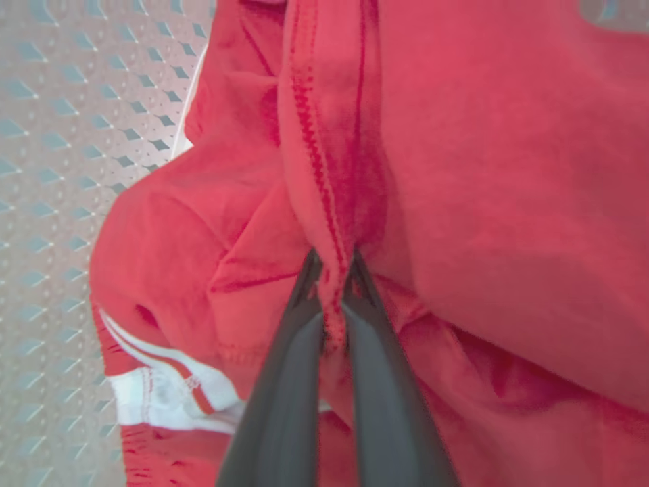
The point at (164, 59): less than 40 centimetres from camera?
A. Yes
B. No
A. Yes

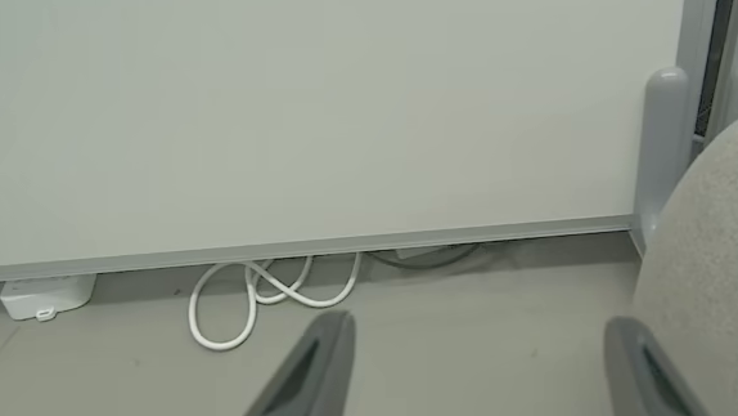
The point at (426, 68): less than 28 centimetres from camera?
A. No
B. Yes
A. No

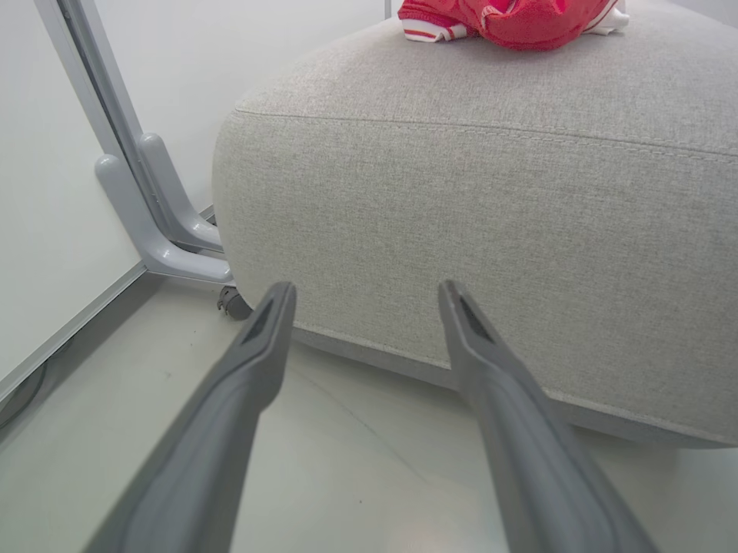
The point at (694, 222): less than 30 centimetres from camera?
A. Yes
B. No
A. Yes

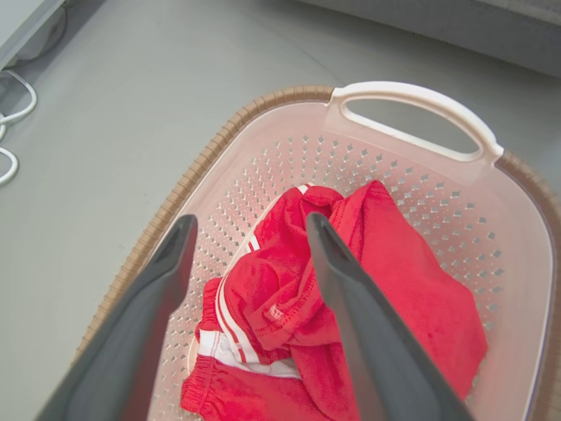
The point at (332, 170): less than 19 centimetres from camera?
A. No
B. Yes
A. No

